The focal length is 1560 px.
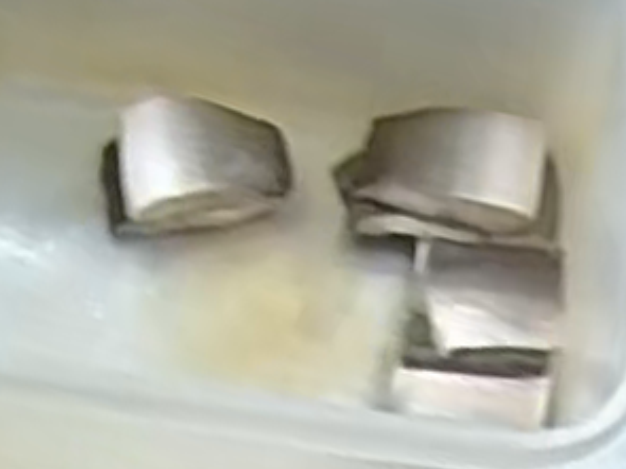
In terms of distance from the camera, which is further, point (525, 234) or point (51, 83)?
point (51, 83)

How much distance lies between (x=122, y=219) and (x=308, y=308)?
7.7 centimetres

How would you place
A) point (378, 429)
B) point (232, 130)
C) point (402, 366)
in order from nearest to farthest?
point (378, 429) → point (402, 366) → point (232, 130)

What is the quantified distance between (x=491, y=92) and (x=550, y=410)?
0.450ft

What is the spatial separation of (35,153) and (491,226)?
17.3 cm

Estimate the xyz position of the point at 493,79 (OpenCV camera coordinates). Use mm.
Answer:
(67, -58, 589)

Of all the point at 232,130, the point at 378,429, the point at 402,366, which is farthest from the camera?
the point at 232,130

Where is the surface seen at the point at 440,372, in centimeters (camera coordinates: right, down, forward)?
(4.1, 4.5, 52.2)

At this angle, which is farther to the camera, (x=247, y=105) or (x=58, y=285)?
(x=247, y=105)

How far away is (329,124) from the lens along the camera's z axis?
63.0 centimetres

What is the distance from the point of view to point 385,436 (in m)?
0.415

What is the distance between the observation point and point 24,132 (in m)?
0.596

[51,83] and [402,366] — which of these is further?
[51,83]

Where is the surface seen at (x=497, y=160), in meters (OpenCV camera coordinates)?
(0.067, -0.027, 0.581)

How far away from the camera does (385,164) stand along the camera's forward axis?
0.575 meters

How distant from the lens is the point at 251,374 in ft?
1.784

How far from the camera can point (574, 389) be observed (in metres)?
0.518

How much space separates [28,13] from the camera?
605 mm

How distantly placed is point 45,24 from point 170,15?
5.2 cm

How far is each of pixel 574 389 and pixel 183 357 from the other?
13.2cm

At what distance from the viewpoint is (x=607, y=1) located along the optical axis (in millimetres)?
537

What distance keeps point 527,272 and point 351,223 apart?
6.8 cm

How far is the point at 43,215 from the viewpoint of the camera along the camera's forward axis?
579 mm
